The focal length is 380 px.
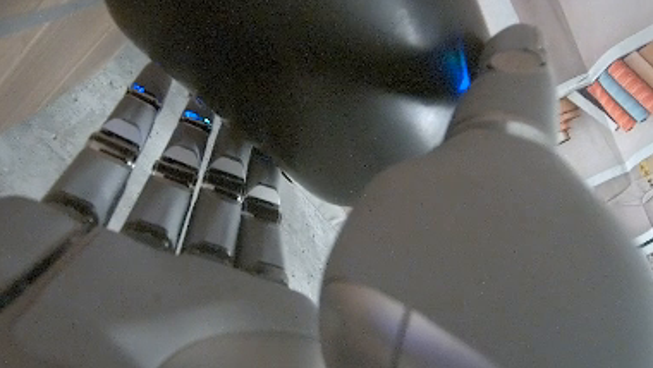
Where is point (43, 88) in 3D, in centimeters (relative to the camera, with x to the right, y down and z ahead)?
(-30.8, -9.6, 36.5)

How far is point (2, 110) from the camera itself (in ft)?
1.026

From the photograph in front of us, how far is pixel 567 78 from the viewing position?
572 mm

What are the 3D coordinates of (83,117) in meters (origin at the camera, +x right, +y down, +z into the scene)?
(-0.371, -0.093, 0.524)

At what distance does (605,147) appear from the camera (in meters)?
0.626

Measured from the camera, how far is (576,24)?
540 mm

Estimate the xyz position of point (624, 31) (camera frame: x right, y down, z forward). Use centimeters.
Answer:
(37.5, -18.3, 55.3)

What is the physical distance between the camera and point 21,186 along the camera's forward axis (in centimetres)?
38.7

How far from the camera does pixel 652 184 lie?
663 millimetres

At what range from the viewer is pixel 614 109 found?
60.1 cm

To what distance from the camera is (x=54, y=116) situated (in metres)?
0.470

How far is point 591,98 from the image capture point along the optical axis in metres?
0.588
